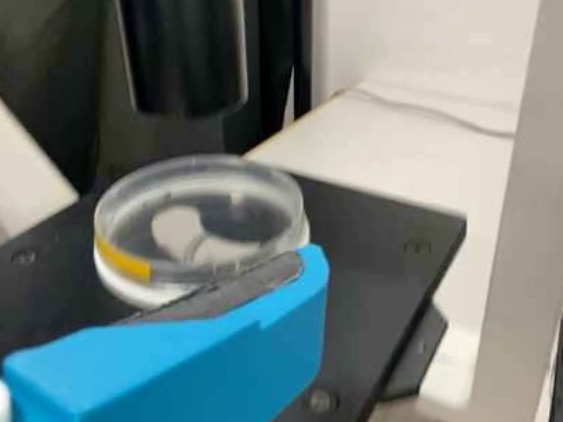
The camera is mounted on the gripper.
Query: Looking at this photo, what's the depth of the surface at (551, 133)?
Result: Roughly 17.9 cm from the viewpoint.
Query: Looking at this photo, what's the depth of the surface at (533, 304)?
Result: Roughly 21.0 cm from the viewpoint.
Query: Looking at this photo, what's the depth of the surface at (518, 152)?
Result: Roughly 18.8 cm from the viewpoint.
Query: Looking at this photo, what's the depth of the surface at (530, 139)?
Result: Roughly 18.4 cm from the viewpoint.
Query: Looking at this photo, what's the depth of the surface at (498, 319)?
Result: Roughly 22.0 cm from the viewpoint.
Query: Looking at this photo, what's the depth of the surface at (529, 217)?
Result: Roughly 19.6 cm from the viewpoint.
